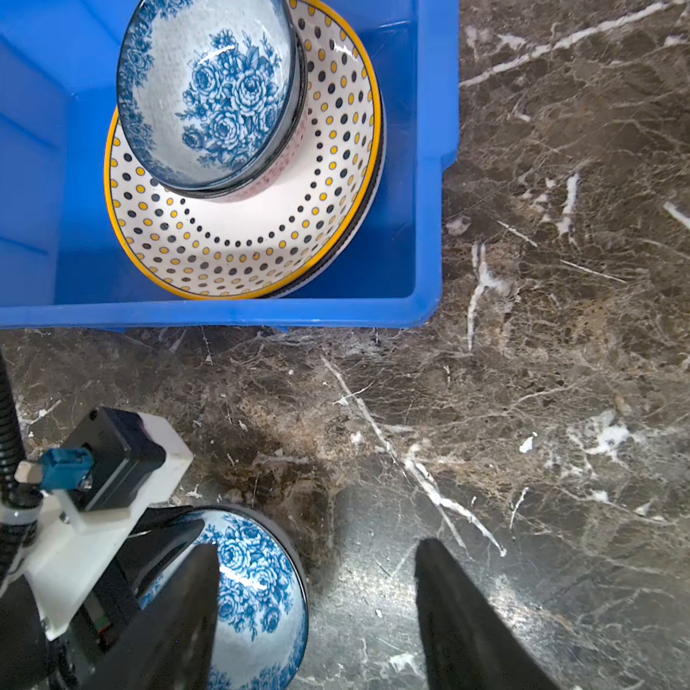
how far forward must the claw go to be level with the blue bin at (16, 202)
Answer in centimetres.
29.0 centimetres

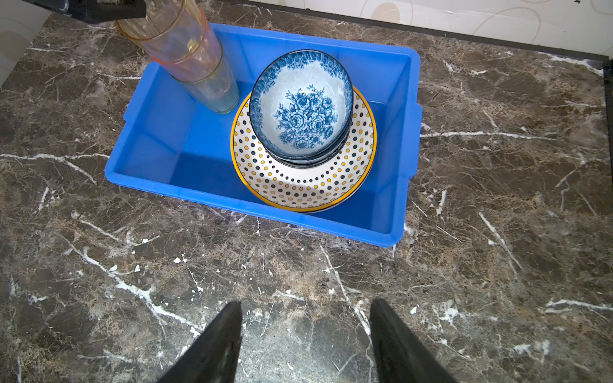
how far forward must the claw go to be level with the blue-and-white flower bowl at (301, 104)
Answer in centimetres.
24.1 centimetres

